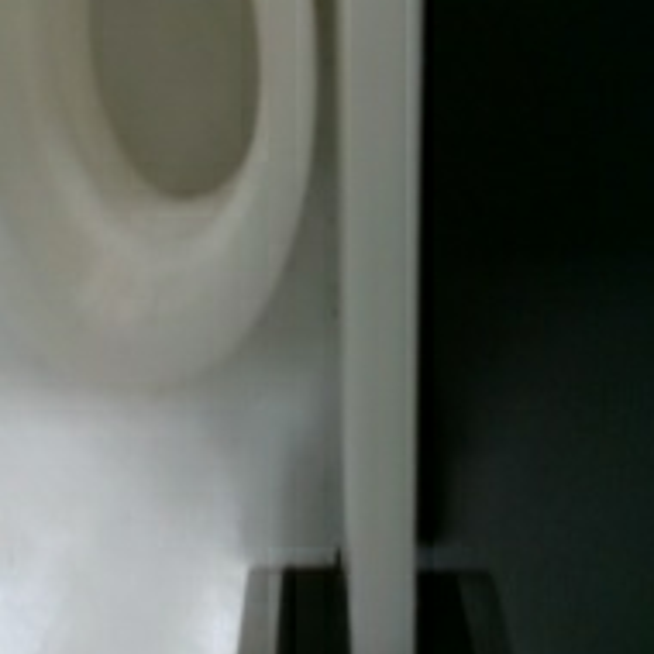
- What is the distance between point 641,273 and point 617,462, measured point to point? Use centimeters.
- 2.0 centimeters
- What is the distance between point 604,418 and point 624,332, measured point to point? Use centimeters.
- 1.0 centimeters
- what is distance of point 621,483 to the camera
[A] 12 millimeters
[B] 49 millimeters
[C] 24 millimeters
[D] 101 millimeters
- [D]
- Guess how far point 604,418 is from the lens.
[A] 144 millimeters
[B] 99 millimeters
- [B]
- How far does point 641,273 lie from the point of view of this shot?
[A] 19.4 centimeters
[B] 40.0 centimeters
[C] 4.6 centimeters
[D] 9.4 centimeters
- [D]
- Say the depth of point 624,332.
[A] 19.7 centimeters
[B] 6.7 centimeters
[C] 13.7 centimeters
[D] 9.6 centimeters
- [D]
